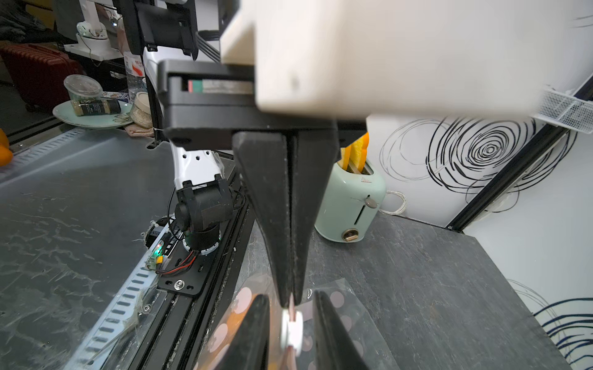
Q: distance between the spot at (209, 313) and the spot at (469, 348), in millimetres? approx 487 millimetres
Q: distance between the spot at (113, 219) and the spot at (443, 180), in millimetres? approx 861 millimetres
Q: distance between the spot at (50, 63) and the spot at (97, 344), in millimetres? approx 989 millimetres
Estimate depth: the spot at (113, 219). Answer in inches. It's roughly 15.9 inches from the lens.
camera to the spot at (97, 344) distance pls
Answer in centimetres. That's 27.2 centimetres.
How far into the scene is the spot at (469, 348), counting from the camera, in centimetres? Roughly 39.6 centimetres.
